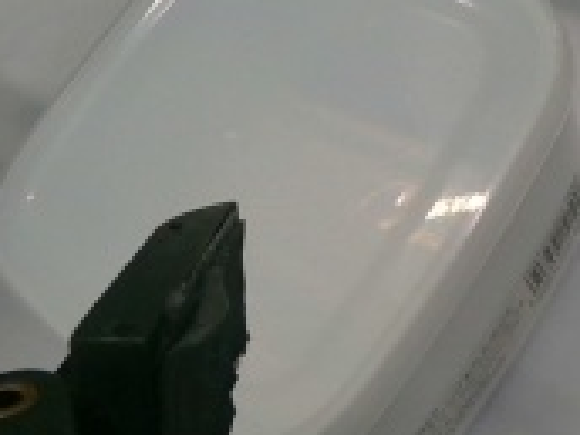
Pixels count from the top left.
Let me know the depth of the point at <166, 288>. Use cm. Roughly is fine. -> 8 centimetres
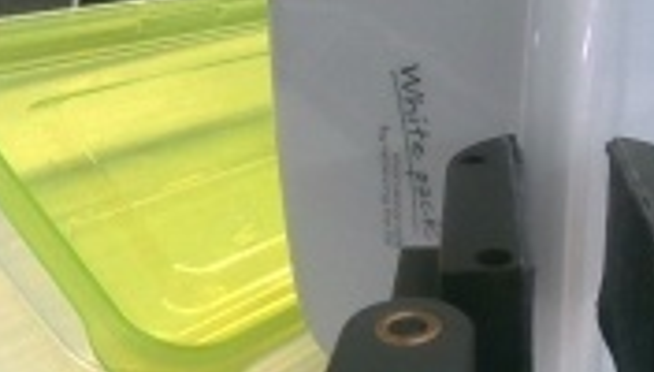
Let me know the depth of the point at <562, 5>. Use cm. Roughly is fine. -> 10 centimetres
